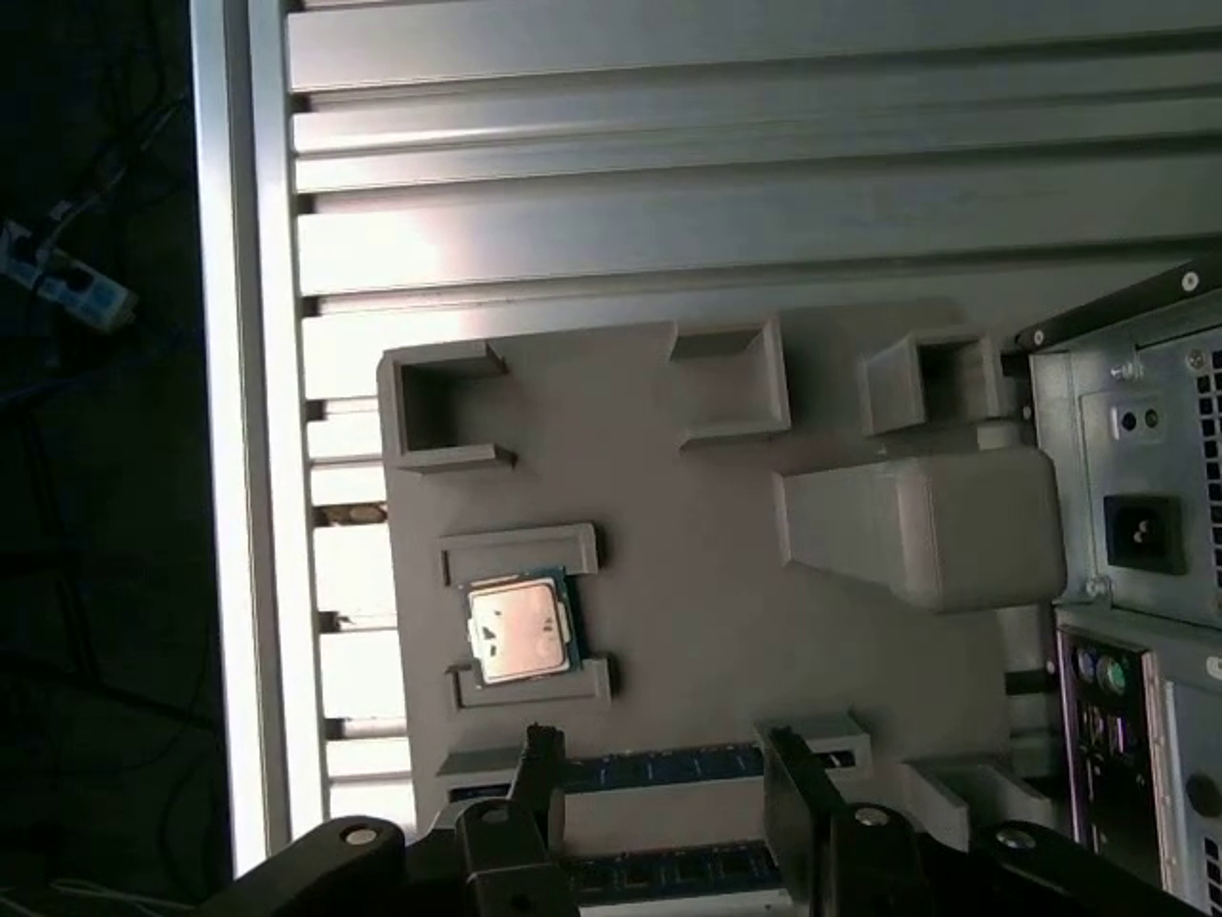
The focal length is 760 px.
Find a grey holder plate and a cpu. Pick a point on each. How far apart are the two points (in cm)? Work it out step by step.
Grey holder plate: at (726, 633), depth ≈ 27.5 cm
Cpu: at (520, 627), depth ≈ 26.2 cm
Difference across the image ≈ 7.4 cm
Depth difference = 27.5 − 26.2 = 1.3 cm
Straight-line distance = √(difference across the image² + depth difference²) = √(7.4² + 1.3²) = 7.5 cm
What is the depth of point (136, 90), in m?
1.13
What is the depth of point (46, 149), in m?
1.12
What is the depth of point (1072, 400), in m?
0.27
